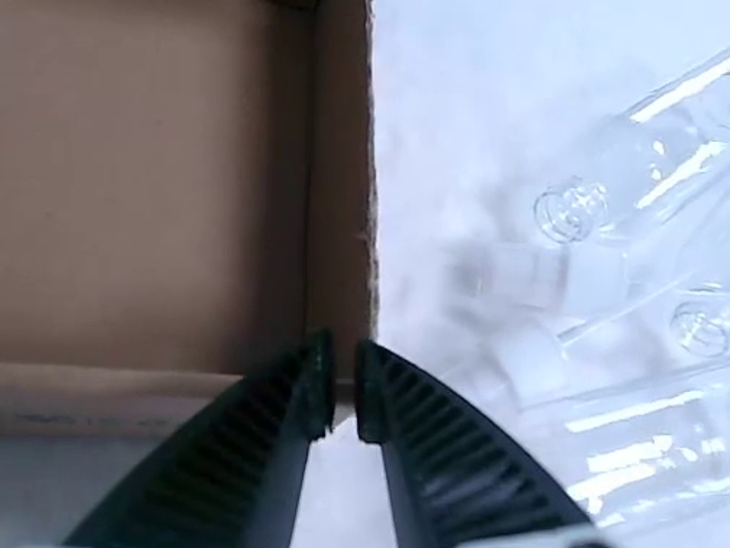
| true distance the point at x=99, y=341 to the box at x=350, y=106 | 0.093m |
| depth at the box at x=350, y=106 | 0.178m |
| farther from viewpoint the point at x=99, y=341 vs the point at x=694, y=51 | the point at x=694, y=51 |
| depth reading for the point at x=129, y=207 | 0.198m |
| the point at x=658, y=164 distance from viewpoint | 0.262m |
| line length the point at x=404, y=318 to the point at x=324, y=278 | 0.041m |
